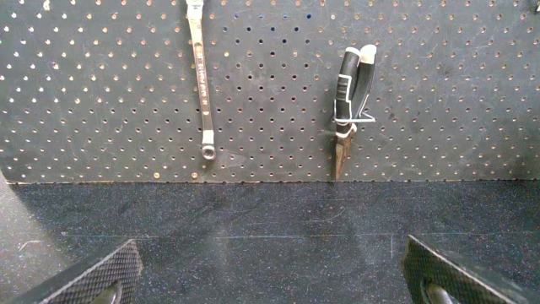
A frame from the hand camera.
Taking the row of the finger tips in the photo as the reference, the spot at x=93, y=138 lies above it.
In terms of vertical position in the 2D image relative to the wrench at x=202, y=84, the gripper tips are further down.
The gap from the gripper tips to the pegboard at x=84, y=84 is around 12.9 in.
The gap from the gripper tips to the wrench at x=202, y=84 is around 10.0 in.
